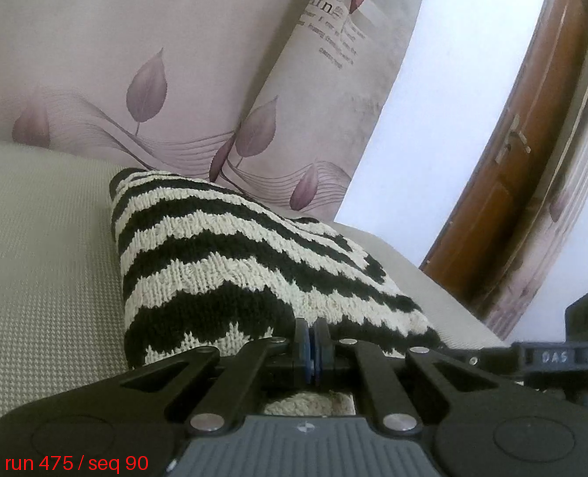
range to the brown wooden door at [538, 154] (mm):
907
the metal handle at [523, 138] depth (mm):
795
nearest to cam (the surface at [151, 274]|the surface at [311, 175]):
surface at [151, 274]
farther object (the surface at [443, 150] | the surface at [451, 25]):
surface at [443, 150]
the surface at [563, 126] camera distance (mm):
891
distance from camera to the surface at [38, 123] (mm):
285
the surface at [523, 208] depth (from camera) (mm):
1003
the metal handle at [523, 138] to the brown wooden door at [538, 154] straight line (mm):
203
